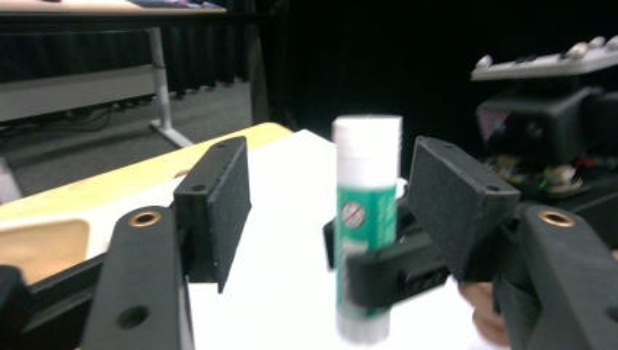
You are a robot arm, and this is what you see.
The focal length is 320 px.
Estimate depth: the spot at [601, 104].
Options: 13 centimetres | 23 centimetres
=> 13 centimetres
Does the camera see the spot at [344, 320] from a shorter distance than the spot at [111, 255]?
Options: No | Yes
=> No
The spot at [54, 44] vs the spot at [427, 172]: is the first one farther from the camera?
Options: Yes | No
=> Yes
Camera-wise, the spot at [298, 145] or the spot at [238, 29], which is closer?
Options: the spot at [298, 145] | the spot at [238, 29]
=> the spot at [298, 145]
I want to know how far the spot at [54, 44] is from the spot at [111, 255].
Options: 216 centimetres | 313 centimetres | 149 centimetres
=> 216 centimetres
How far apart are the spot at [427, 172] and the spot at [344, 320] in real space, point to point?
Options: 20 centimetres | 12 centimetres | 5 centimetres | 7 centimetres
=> 7 centimetres
